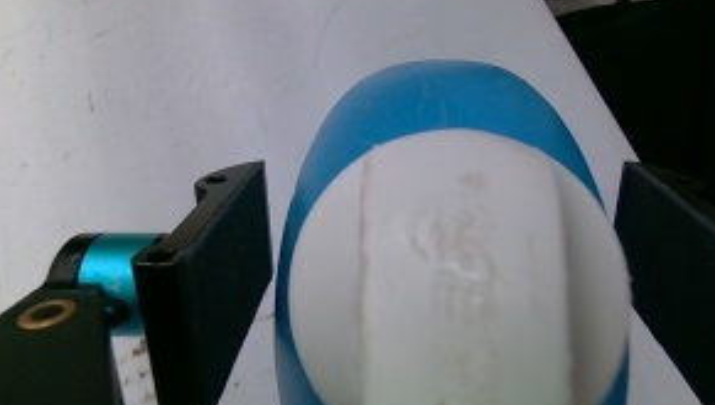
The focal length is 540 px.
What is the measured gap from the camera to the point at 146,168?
0.270m

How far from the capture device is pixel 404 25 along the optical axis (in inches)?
10.78

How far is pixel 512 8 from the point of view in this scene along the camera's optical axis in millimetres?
269

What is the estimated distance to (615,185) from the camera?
9.37 inches

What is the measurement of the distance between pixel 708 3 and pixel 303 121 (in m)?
0.323

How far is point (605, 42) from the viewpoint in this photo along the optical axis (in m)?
0.385

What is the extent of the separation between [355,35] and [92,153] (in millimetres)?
146

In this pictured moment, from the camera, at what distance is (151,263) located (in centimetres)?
7.6

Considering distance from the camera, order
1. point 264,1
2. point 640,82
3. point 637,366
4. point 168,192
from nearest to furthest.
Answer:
point 637,366 → point 168,192 → point 264,1 → point 640,82

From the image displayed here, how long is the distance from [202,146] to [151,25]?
8.0cm

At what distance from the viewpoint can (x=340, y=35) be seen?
0.908 ft

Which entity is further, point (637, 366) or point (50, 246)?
point (50, 246)

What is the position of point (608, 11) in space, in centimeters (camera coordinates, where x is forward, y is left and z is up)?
(41.6, -20.4, 15.6)

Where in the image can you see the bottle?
(453, 308)

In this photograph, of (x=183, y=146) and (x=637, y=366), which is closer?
(x=637, y=366)

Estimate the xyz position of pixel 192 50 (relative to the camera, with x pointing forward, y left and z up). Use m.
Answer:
(0.286, 0.086, 0.081)

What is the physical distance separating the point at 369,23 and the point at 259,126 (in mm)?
79

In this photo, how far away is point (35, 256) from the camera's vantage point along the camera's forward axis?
265 millimetres
